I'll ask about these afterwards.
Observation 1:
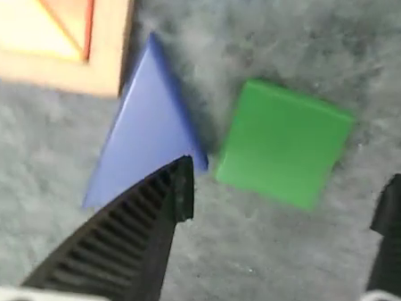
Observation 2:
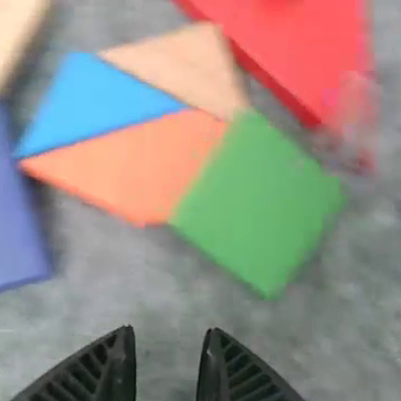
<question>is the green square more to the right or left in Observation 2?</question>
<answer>right</answer>
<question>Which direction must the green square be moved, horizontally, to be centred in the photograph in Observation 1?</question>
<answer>left</answer>
